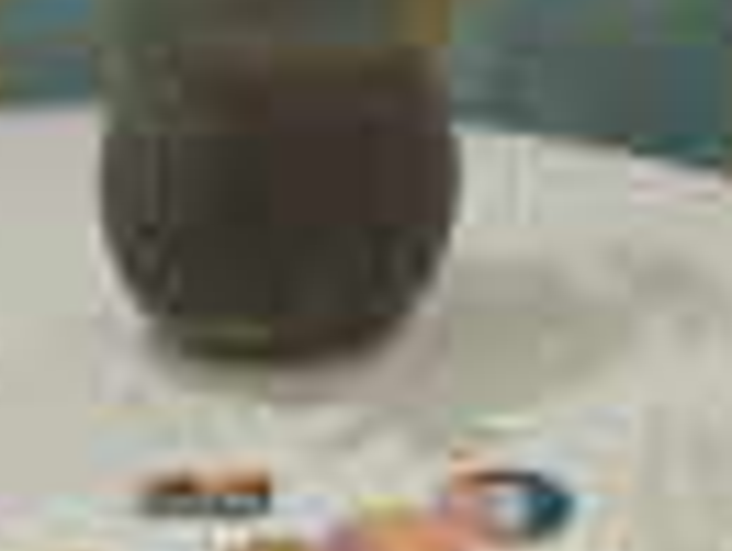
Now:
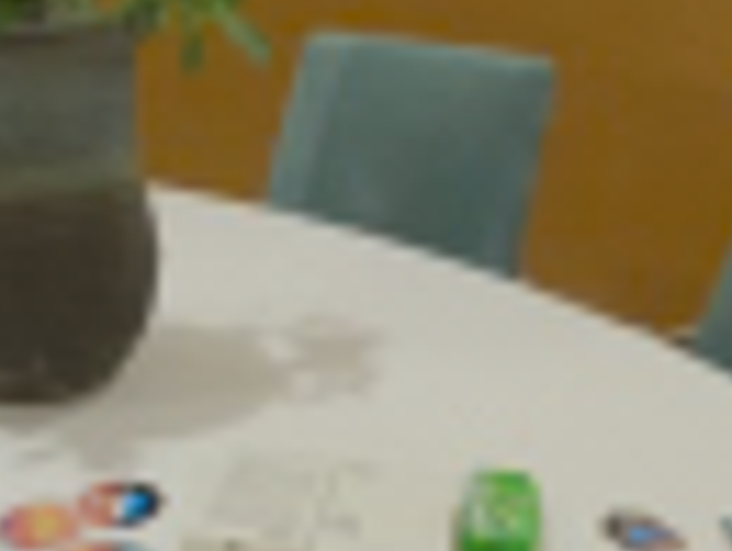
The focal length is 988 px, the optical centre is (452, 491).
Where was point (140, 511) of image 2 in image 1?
[546, 518]
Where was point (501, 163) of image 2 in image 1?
[714, 74]
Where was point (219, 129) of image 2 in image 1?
hidden
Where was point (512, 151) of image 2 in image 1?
[726, 61]
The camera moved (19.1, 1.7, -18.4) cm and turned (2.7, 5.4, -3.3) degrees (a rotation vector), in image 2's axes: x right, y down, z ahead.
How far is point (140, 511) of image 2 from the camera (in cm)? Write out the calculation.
Match in image 1: (546, 518)
Lens distortion: too large to triangulate
Depth ≈ 59.3 cm
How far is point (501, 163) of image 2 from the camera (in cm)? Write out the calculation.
Match in image 1: (714, 74)
Lens distortion: too large to triangulate
Depth ≈ 144.8 cm
